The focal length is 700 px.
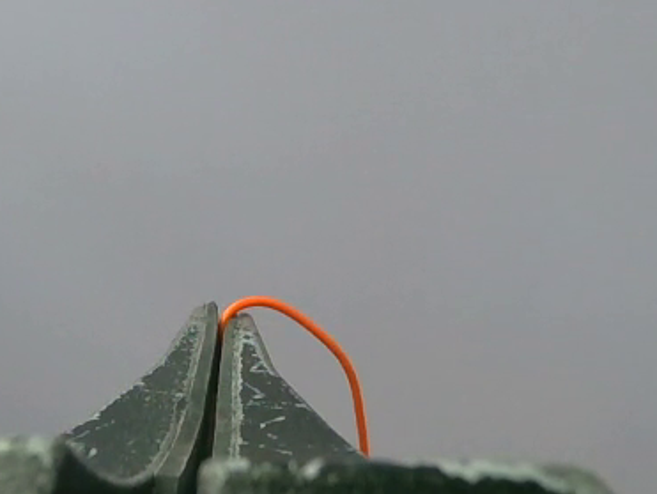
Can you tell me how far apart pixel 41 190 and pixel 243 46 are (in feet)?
0.621

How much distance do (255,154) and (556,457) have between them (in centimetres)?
44.8

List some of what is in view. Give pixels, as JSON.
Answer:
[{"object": "thin orange cable", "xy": [321, 333]}]

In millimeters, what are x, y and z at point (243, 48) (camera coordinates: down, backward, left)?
(-147, -509, 64)

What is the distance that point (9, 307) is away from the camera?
1.780 ft

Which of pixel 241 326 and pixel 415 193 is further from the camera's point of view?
pixel 415 193

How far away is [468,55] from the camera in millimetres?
552

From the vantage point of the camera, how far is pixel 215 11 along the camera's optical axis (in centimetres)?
49.3

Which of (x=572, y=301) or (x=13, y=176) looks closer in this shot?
(x=13, y=176)

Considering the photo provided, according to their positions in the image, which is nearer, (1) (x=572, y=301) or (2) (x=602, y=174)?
(2) (x=602, y=174)

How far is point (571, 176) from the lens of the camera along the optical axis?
61.8 cm

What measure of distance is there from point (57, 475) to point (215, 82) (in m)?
0.503

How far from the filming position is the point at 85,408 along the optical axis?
23.27 inches

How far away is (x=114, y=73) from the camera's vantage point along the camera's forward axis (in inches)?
19.45

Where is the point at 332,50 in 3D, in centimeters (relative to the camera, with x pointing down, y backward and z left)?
(-14.8, -52.5, -0.2)

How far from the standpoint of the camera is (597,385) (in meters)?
0.712

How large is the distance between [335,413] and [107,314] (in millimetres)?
231

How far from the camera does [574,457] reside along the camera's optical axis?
739mm
